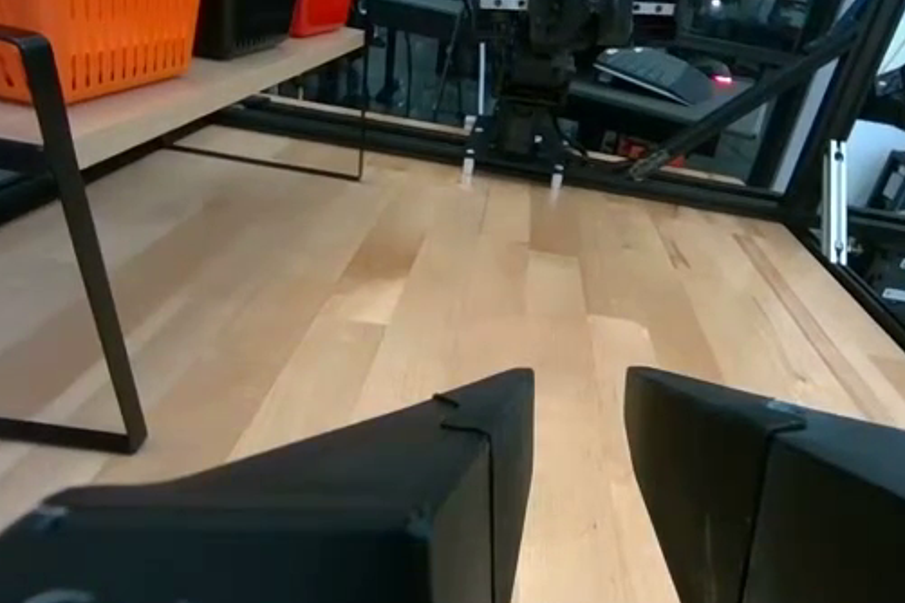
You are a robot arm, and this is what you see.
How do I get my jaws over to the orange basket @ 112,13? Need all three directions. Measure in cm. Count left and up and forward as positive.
[+19.0, +8.5, +18.0]
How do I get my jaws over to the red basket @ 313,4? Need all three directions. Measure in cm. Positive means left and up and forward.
[+17.4, +11.4, +39.7]
